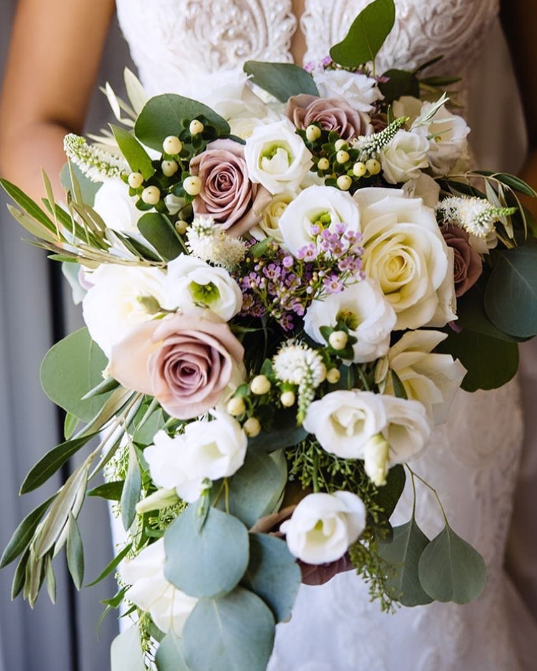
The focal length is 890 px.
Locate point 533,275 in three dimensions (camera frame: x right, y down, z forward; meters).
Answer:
(0.26, -0.06, 0.85)

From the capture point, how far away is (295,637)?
1.20 m

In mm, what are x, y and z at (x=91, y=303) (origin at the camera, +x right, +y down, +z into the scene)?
(-150, -28, 756)

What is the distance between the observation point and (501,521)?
136 centimetres

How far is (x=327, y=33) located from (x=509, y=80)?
1.67ft

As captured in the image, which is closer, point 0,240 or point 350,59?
point 350,59

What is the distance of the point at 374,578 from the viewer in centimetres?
77

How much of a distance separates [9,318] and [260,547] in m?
0.91

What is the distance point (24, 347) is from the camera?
1.51 metres

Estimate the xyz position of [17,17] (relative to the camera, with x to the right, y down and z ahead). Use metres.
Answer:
(-0.38, -0.48, 1.33)

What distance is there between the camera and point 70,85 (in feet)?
4.41

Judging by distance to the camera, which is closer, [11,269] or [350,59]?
[350,59]

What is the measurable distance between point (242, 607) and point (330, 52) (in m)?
0.59

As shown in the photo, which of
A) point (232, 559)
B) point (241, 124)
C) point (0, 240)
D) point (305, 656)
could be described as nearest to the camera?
point (232, 559)

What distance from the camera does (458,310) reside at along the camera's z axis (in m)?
0.88

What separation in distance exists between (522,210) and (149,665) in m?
0.55

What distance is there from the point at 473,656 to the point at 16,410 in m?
0.83

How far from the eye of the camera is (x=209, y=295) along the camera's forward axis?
71 centimetres

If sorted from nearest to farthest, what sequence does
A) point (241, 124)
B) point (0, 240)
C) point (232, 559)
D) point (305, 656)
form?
point (232, 559) < point (241, 124) < point (305, 656) < point (0, 240)

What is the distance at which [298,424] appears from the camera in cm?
74

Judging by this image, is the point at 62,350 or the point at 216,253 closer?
the point at 216,253

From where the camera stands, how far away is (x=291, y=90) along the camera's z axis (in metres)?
0.91

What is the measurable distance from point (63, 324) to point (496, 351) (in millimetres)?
940
